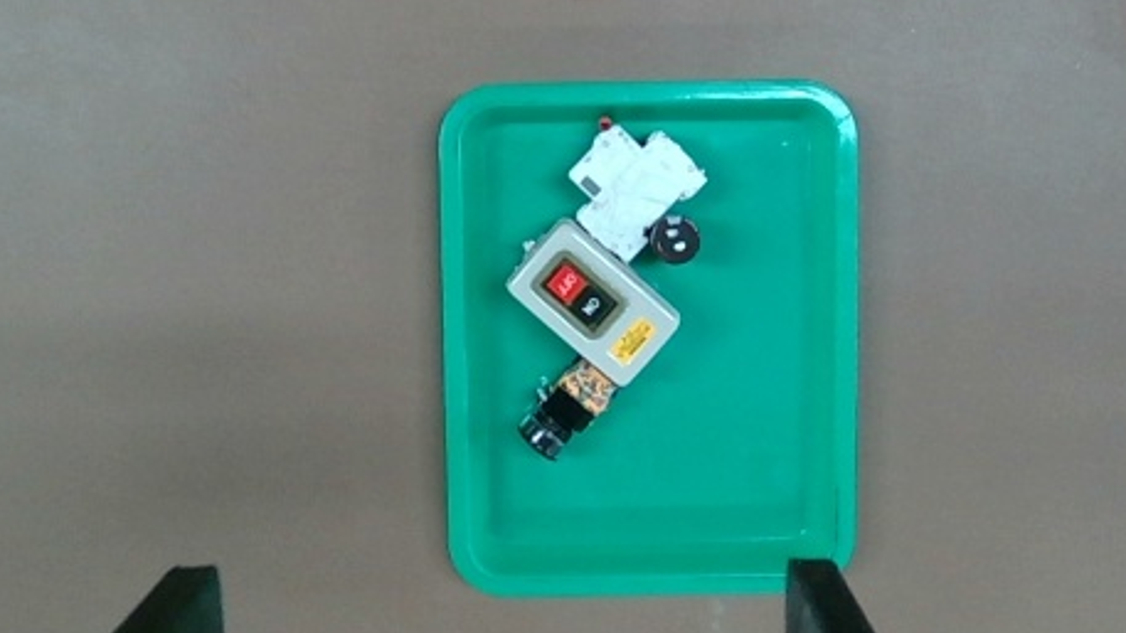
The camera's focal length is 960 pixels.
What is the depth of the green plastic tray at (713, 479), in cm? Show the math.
True span: about 32.8 cm
Edges: (647, 85), (653, 592)
Span in pixels = sqrt((653 - 647)^2 + (592 - 85)^2) = 507 px
Depth = focal length * true span / span in pixels = 960 * 32.8 / 507 = 62.1 cm
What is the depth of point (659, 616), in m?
0.647
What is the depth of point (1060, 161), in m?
0.627
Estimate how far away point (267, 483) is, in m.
0.641
